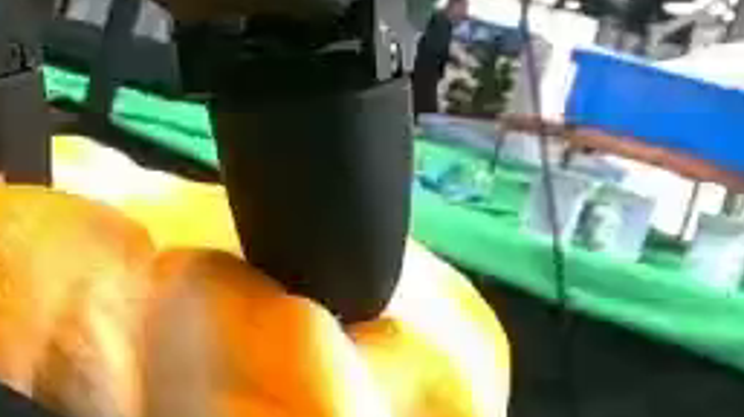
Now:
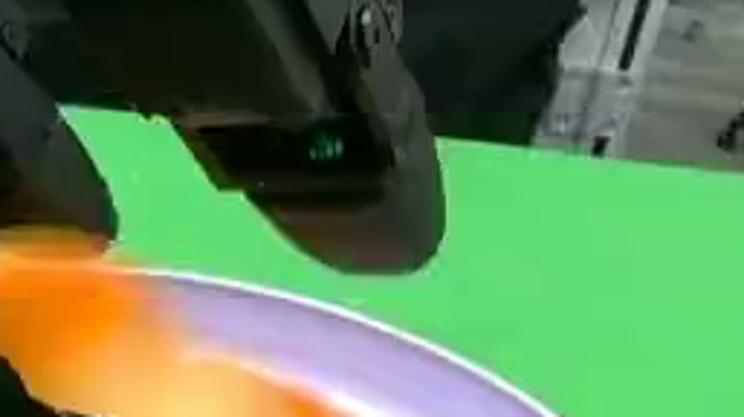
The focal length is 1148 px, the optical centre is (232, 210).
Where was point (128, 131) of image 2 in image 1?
out of view
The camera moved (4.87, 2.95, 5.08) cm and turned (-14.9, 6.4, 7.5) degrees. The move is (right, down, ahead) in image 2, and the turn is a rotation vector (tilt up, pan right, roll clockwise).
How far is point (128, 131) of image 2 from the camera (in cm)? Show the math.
In image 1: out of view, so can't triangulate
Depth ~ 47.4 cm
